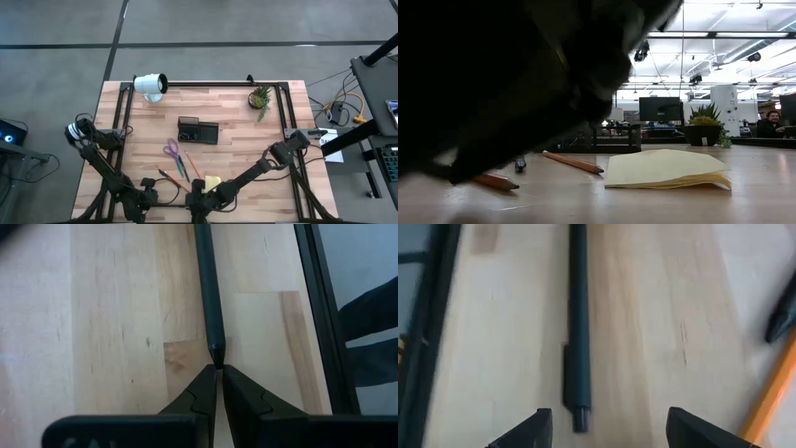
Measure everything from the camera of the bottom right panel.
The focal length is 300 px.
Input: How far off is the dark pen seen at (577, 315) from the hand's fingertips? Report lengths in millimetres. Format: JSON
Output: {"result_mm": 58}
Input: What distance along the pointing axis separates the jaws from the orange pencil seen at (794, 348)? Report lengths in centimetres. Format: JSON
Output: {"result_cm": 2.1}
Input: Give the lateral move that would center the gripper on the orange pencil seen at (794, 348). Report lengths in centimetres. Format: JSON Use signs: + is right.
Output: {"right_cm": 7.4}
